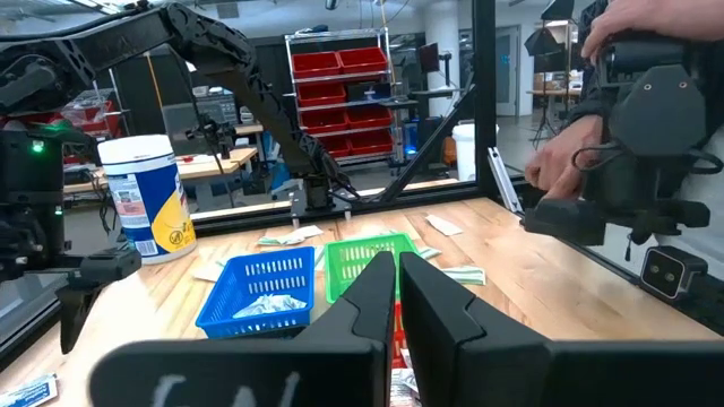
[request] How far away does the spot at pixel <190, 225> sit from the point where this was shot?
A. 226mm B. 387mm C. 1137mm D. 663mm
[reply] D
[request] What's the straight distance from the spot at pixel <190, 225> over to the spot at pixel <307, 136>?
A. 268mm B. 737mm C. 162mm D. 445mm
[reply] A
[request] Please report the distance between the lens and the spot at pixel <307, 136>.
A. 3337mm B. 692mm C. 1519mm
[reply] B
[request] Depth of the spot at pixel <258, 188> from the viewer?
A. 2401mm B. 9595mm C. 6047mm D. 3811mm
[reply] A
[request] Is the spot at pixel <59, 95> at less than 200mm from the camera?
A. No B. Yes
[reply] A
[request] How far does the spot at pixel <186, 148> lie from the point of view of this shot?
A. 257mm B. 2437mm C. 543mm D. 1151mm
[reply] B
[request] Need depth of the spot at pixel <205, 24> from the camera.
A. 472mm B. 1368mm C. 960mm D. 673mm
[reply] A
